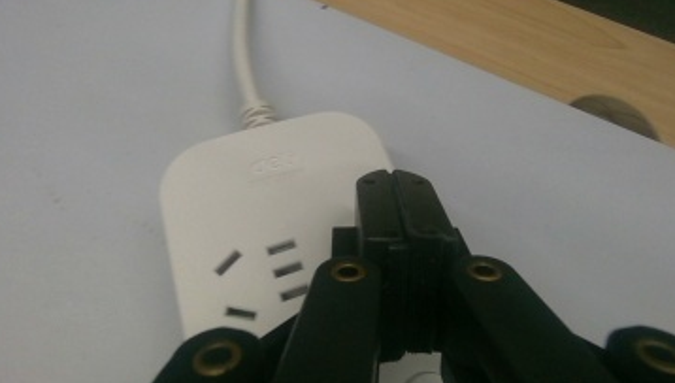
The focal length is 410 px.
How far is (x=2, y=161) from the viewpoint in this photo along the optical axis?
152mm

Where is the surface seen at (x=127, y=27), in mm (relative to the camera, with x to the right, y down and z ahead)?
(-95, -75, 184)

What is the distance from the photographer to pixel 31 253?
0.14 m

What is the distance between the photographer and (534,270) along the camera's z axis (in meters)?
0.15

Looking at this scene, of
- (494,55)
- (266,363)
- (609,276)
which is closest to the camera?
(266,363)

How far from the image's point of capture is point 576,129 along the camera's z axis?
180 millimetres

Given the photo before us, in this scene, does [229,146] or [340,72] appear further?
[340,72]

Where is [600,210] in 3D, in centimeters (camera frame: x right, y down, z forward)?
(10.7, 0.8, 16.4)

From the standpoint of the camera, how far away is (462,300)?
67mm

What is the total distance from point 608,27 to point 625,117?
70mm

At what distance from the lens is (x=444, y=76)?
0.614ft

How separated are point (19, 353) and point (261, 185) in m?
0.09

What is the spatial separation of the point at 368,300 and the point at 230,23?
0.17 m

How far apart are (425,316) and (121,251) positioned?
0.360ft

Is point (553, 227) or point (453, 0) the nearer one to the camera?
point (553, 227)

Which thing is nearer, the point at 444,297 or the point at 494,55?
the point at 444,297

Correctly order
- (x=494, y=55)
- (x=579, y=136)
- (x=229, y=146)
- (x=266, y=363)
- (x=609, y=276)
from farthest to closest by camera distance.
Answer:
1. (x=494, y=55)
2. (x=579, y=136)
3. (x=609, y=276)
4. (x=229, y=146)
5. (x=266, y=363)

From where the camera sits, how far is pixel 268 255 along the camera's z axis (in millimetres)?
113

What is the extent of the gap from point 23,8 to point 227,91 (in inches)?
4.12

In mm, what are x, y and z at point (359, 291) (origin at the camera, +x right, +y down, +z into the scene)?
(4, 16, 68)

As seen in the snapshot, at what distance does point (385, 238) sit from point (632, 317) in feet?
0.41

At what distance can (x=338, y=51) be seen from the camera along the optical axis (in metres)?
0.19

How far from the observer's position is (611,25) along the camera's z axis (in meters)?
0.24
